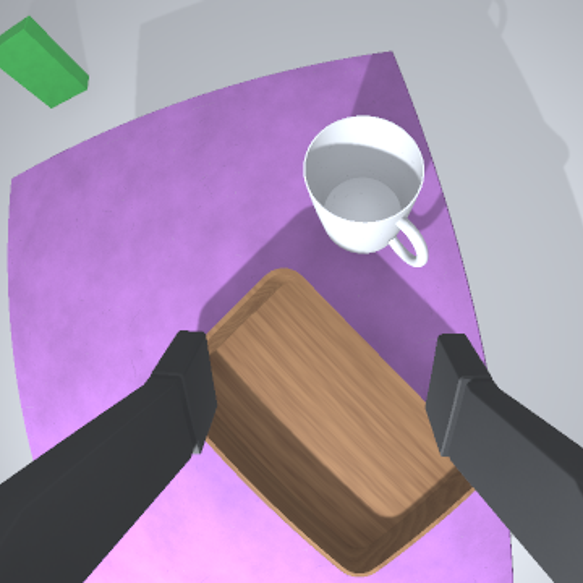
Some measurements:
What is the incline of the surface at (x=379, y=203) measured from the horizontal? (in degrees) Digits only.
0

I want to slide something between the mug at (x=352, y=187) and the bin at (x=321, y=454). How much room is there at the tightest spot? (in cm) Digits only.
4.7

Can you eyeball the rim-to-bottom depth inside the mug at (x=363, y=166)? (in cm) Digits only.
11.5

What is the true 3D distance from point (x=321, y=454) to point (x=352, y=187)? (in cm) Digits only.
27.8

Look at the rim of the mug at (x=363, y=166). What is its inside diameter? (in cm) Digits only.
8.9

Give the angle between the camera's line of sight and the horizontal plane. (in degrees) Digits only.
78

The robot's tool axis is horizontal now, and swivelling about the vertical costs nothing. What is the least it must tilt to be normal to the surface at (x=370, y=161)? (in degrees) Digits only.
3

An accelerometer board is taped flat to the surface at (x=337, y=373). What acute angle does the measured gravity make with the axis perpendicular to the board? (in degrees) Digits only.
0

